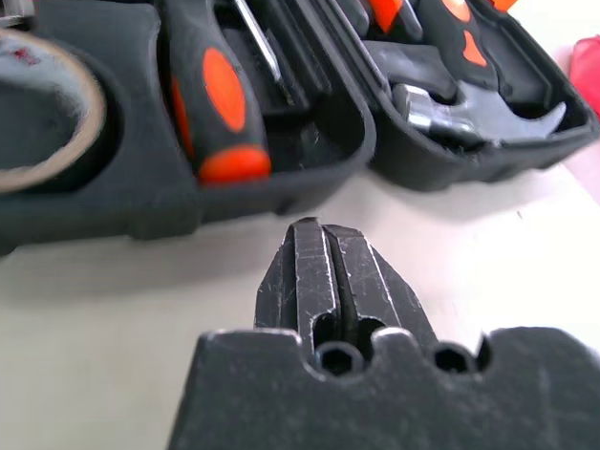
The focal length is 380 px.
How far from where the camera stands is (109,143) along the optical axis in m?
0.098

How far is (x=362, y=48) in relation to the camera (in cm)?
15.1

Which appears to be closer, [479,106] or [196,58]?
[196,58]

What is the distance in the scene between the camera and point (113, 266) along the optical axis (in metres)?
0.111

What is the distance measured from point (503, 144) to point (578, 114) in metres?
0.069

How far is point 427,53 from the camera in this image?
186mm

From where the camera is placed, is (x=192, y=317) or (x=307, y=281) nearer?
(x=307, y=281)

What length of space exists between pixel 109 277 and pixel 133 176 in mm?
35

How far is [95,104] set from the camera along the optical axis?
0.320 ft

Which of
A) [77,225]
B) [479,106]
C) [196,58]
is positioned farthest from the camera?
[479,106]

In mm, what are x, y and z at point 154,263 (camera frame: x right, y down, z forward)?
(-45, 12, 116)

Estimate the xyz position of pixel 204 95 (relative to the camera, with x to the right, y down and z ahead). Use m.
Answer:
(-0.028, -0.039, 0.111)

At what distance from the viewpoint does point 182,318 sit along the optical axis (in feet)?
0.365

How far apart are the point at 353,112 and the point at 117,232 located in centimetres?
8.6

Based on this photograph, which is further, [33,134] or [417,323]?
[33,134]

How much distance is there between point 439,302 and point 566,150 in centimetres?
10.0

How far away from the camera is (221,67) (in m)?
0.116

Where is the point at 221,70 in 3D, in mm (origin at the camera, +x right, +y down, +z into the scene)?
(-24, -48, 115)

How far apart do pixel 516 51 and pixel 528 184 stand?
0.078 m

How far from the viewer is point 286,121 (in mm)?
145

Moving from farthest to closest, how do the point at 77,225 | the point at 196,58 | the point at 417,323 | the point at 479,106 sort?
the point at 479,106
the point at 196,58
the point at 77,225
the point at 417,323

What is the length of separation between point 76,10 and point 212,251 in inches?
3.36

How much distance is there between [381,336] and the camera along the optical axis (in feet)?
0.181
